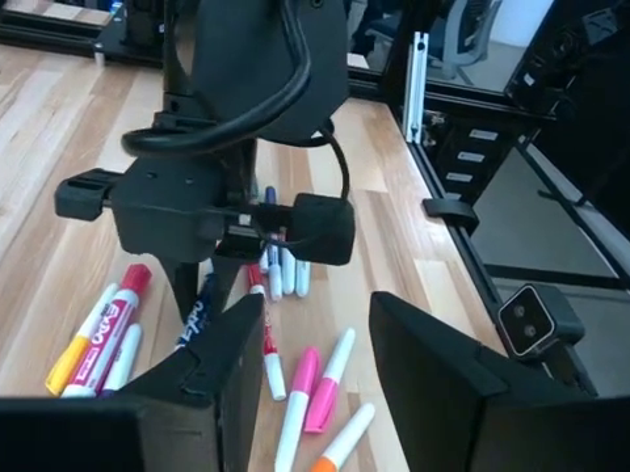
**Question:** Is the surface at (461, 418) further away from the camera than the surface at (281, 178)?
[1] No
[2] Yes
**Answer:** 1

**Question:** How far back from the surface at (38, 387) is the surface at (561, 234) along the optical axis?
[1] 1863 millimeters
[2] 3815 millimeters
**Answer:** 1

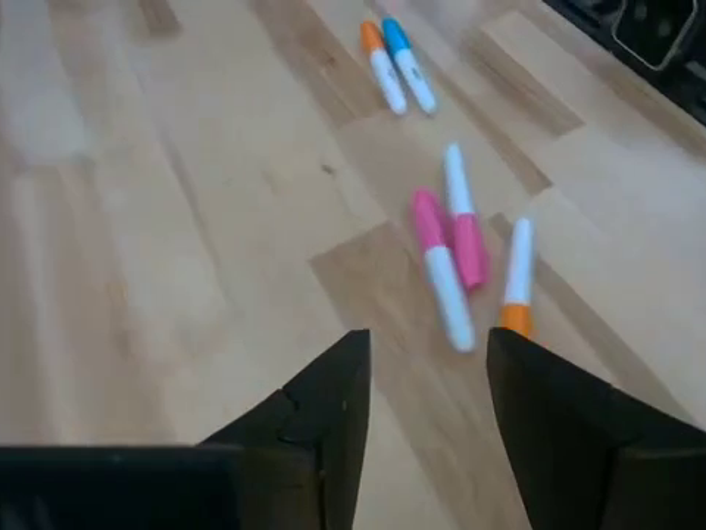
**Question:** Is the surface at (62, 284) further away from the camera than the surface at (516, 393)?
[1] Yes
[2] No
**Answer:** 1

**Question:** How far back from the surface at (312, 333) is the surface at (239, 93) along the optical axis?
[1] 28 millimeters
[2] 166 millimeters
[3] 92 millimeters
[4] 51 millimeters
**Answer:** 3

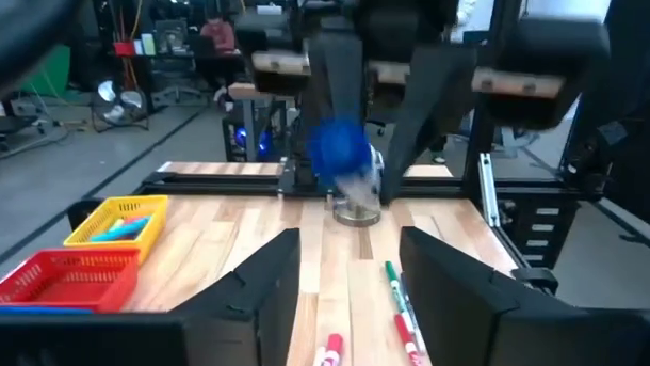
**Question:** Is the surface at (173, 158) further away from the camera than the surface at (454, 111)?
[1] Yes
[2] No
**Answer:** 1

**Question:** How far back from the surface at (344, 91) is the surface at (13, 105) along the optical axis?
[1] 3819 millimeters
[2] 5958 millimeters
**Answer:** 1

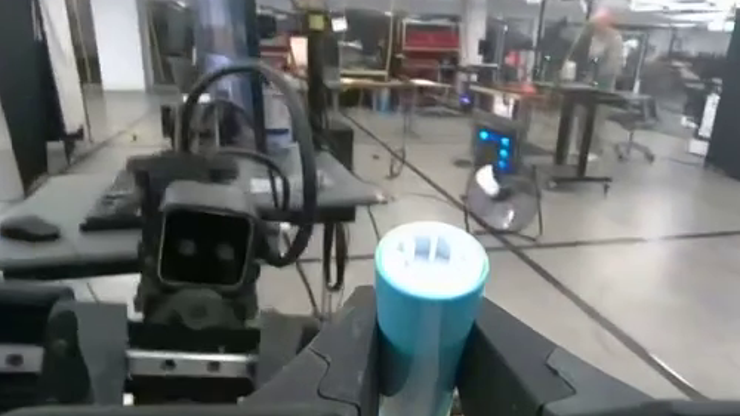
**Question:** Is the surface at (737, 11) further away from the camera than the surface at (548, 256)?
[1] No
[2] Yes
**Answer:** 2

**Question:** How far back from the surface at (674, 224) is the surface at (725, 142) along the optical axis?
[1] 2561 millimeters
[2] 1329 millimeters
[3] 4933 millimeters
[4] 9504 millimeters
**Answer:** 2

